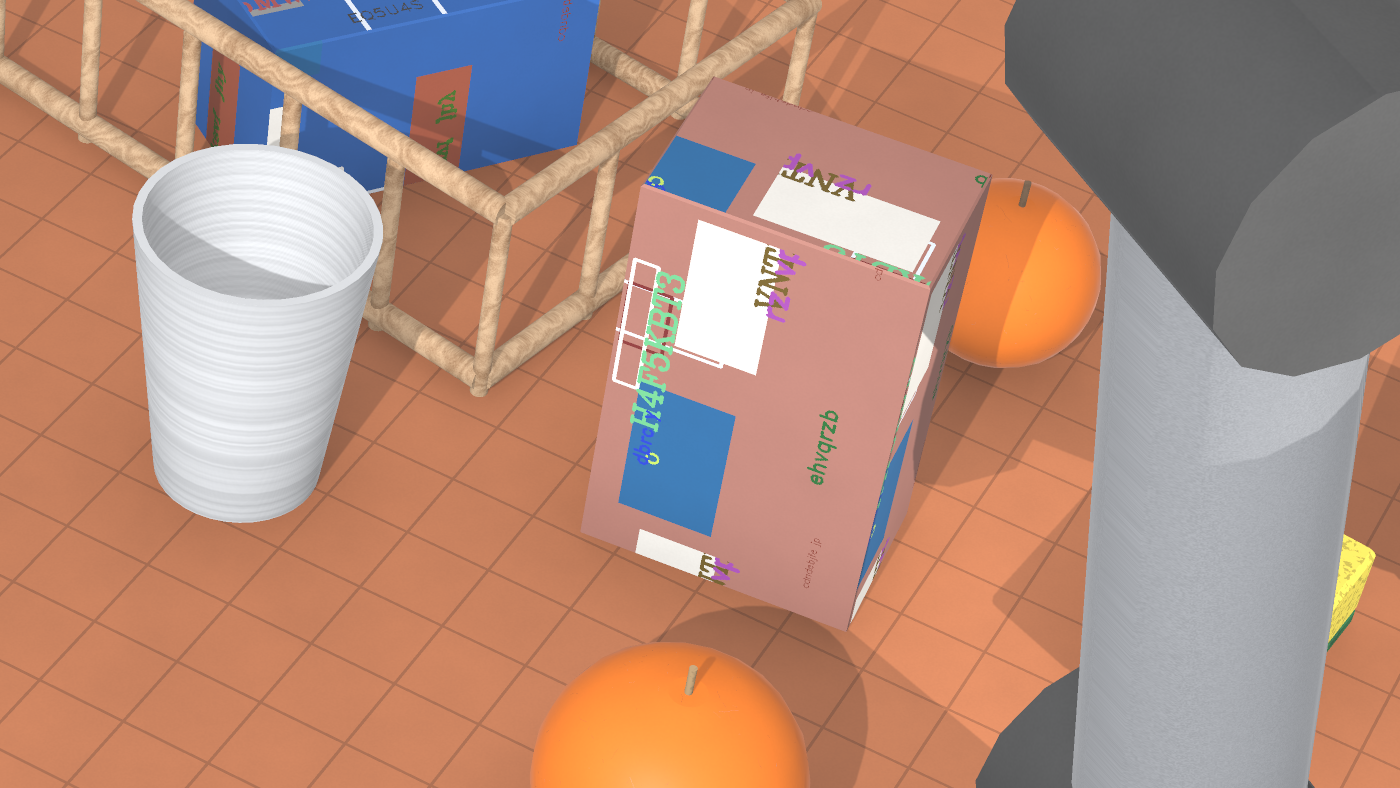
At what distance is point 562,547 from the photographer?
49.98 inches

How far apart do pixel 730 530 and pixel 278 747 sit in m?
0.17

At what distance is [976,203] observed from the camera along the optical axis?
46.97 inches

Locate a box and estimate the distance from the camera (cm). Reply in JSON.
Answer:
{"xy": [780, 349], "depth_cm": 119.5}

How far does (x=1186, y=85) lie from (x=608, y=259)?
2.078 feet

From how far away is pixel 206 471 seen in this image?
123.9 cm

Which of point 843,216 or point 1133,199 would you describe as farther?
point 843,216

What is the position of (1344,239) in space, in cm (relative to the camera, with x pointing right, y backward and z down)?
(12.8, -76.6, -3.1)

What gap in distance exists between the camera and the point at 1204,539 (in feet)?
2.80

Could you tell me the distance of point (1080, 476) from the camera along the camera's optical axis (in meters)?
1.33

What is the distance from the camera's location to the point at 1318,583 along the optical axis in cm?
87.7

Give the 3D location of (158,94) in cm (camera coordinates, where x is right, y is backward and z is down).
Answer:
(-19.9, -141.3, -11.0)

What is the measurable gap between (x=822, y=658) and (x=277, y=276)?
21.8 cm

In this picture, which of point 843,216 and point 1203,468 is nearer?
point 1203,468

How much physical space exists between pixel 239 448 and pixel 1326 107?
55.9 centimetres

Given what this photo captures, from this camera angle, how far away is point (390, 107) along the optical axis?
136.4cm

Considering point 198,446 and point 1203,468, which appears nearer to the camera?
point 1203,468

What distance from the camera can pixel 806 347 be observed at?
1.19 metres
